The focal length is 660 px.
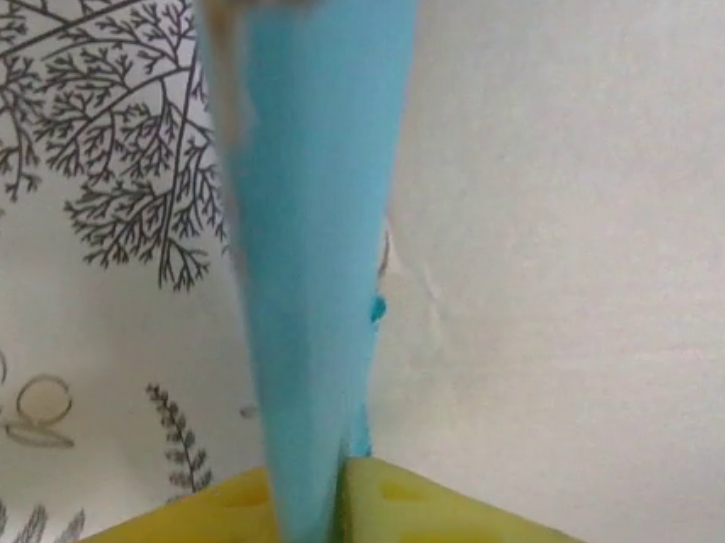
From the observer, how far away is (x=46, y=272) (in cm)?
9.0

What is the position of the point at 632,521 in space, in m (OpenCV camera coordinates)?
(0.059, 0.055, 0.152)

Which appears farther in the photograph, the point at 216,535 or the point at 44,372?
the point at 44,372

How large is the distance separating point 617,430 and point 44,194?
0.118m

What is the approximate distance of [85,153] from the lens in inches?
3.56

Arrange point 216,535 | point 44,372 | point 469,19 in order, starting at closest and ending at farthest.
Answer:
1. point 216,535
2. point 44,372
3. point 469,19

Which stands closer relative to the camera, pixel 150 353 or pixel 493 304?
pixel 150 353

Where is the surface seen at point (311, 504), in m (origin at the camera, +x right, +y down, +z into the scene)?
(-0.006, 0.026, 0.074)

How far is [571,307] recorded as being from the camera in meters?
0.130

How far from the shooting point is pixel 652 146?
12.7 cm

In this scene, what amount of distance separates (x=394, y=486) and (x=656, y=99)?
88 mm

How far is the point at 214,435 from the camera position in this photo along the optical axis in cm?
10.9

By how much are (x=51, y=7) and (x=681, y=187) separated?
114mm

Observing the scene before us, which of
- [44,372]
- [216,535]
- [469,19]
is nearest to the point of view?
[216,535]

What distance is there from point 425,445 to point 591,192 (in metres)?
0.057

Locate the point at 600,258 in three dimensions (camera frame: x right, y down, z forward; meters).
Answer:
(0.045, -0.003, 0.130)

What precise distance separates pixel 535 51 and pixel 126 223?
0.075m

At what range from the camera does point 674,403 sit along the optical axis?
0.471 ft

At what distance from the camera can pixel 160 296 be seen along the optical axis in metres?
0.100

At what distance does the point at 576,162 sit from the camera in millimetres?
124

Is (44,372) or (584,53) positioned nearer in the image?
(44,372)

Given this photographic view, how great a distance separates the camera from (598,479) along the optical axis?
0.144 meters

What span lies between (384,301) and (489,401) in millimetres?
31
